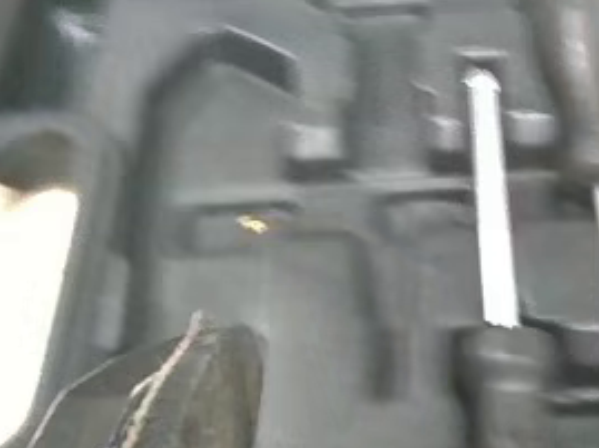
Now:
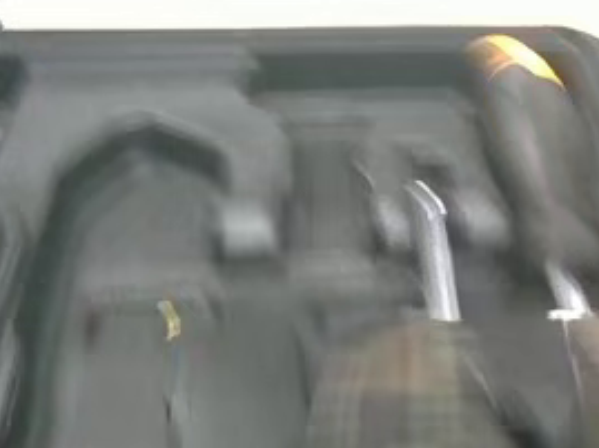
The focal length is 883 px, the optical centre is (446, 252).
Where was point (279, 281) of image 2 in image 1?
[346, 189]
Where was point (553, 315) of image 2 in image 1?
[590, 224]
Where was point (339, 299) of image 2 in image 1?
[400, 206]
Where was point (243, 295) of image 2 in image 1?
[315, 202]
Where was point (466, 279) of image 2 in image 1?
[515, 182]
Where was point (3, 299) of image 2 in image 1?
[110, 221]
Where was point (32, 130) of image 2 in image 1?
[119, 45]
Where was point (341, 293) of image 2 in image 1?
[402, 198]
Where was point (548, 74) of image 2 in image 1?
out of view
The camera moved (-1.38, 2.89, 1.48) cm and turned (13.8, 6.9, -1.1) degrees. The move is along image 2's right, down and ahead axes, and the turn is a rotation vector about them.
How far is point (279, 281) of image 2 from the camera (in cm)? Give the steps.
Same point in image 1: (346, 189)
Lens distortion: small
Corrected for the turn = (346, 189) rotated by (-13.8, -6.9, 1.1) degrees = (233, 401)
Shift in y = 401 - 281 = 120 px
Pixels from centre = 401 - 252 = 149 px
Depth = (focal length · move down - pixels from centre · move ahead) / shift = (883 · 2.89 - 149 · 1.48) / 120 = (2551.87 - 220.52) / 120 = 2331.35 / 120 = 19.4 cm
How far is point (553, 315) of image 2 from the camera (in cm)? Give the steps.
Same point in image 1: (590, 224)
Lens distortion: small
Corrected for the turn = (590, 224) rotated by (-13.8, -6.9, 1.1) degrees = (482, 440)
Shift in y = 440 - 315 = 125 px
Pixels from centre = 440 - 252 = 188 px
Depth = (focal length · move down - pixels from centre · move ahead) / shift = (883 · 2.89 - 188 · 1.48) / 125 = (2551.87 - 278.24) / 125 = 2273.63 / 125 = 18.2 cm
